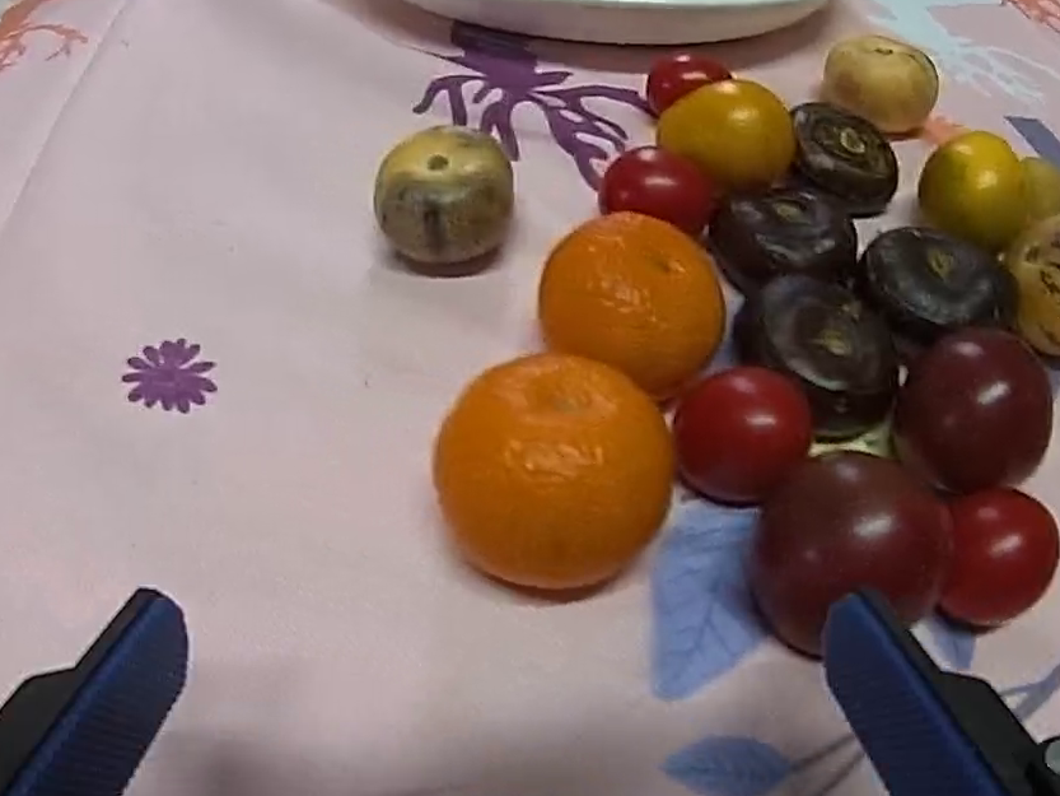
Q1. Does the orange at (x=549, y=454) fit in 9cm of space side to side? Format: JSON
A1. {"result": true}

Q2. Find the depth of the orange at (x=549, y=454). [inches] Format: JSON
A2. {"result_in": 5.3}

